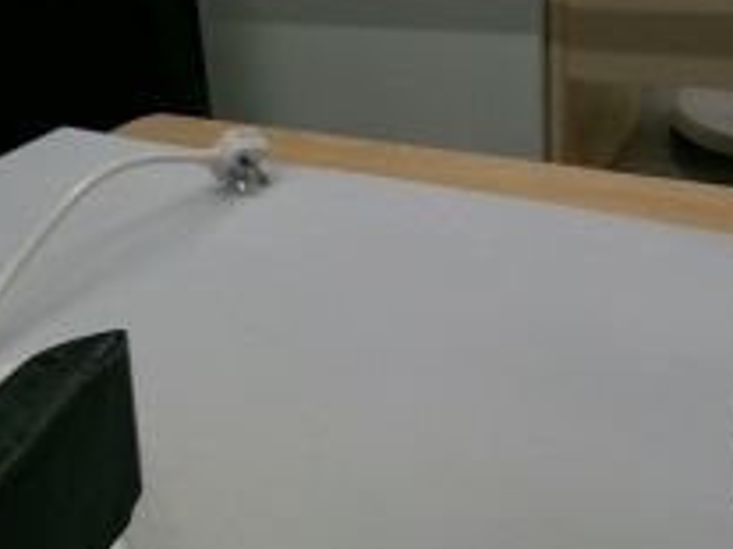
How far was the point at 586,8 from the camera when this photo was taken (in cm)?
139.8

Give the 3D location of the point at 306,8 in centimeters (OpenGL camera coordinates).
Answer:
(-12.5, 55.4, -164.1)

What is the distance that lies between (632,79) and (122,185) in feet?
3.658

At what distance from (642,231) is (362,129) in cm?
134.4

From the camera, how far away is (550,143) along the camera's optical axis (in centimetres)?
153.6

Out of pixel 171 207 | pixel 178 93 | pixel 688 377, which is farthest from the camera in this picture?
pixel 178 93

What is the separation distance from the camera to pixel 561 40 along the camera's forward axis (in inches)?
56.90

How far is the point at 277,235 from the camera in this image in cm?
46.3

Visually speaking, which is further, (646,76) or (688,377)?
(646,76)

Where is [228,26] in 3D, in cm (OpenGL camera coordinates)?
(-30.8, 55.3, -175.5)

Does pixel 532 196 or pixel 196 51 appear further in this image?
pixel 196 51

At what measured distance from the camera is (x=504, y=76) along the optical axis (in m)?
1.502

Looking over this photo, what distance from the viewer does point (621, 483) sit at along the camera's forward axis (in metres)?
0.269

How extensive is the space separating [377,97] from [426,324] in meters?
1.351

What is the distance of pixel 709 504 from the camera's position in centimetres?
25.6

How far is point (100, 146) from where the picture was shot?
63.6 cm

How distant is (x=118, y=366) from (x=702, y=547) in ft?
0.717

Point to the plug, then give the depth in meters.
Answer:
(246, 161), 0.515 meters
